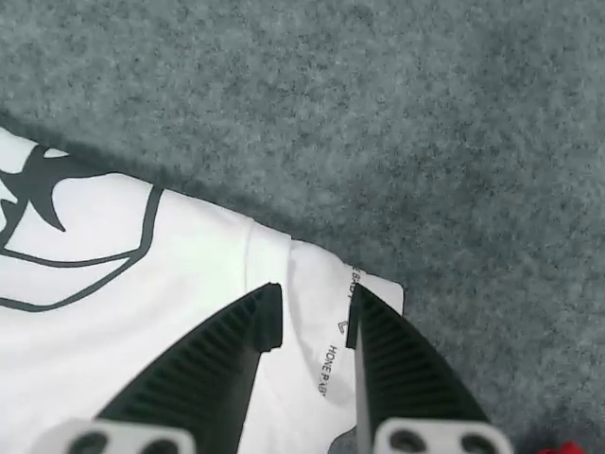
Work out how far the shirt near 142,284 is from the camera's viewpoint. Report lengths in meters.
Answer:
0.18 m
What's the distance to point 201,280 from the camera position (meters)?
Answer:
0.18 m
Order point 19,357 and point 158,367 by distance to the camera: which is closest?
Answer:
point 158,367
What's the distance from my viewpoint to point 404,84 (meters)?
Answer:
0.20 m
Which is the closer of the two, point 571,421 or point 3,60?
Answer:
point 3,60
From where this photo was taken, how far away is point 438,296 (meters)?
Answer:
0.21 m
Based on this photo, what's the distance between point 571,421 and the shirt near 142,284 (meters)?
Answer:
0.23 m
